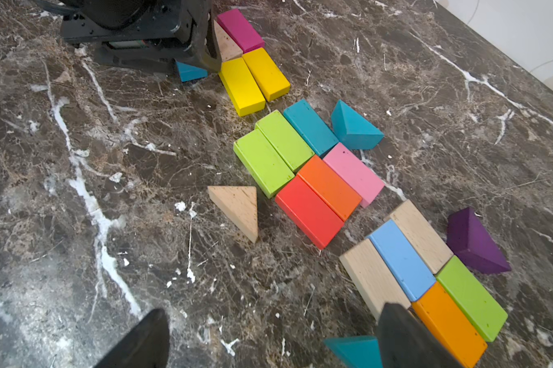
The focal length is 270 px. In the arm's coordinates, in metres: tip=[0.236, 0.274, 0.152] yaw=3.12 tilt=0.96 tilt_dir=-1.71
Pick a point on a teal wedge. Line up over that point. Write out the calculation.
Teal wedge: pixel (356, 361)
Spot straight below the gripper: (248, 320)
Gap right in the image ~ 0.075 m
Gap up in the image ~ -0.022 m
Image right, in the arm's axes = (cos(yaw), sin(yaw)) = (cos(3.12), sin(3.12)) = (-1.000, 0.022)
Image up, in the arm's axes = (-sin(yaw), cos(yaw)) = (-0.022, -1.000)
Move = gap right * image right + gap up * image up = 0.075 * (-1.000, 0.022) + (-0.022) * (-0.022, -1.000) = (-0.075, 0.024) m
New position = tip + move = (0.236, 0.274) + (-0.075, 0.024) = (0.161, 0.298) m
Distance to move = sqrt((-0.075)**2 + 0.024**2) = 0.079 m
Already lined up (within 0.02 m)? 0.079 >= 0.02, so no
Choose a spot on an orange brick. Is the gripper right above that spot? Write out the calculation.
Orange brick: pixel (448, 325)
Spot straight below the gripper: (248, 320)
Gap right in the image ~ 0.163 m
Gap up in the image ~ -0.001 m
Image right, in the arm's axes = (cos(yaw), sin(yaw)) = (cos(3.12), sin(3.12)) = (-1.000, 0.022)
Image up, in the arm's axes = (-sin(yaw), cos(yaw)) = (-0.022, -1.000)
Move = gap right * image right + gap up * image up = 0.163 * (-1.000, 0.022) + (-0.001) * (-0.022, -1.000) = (-0.163, 0.005) m
New position = tip + move = (0.236, 0.274) + (-0.163, 0.005) = (0.073, 0.279) m
Distance to move = sqrt((-0.163)**2 + 0.005**2) = 0.163 m
Lined up (within 0.02 m)? 0.163 >= 0.02, so no
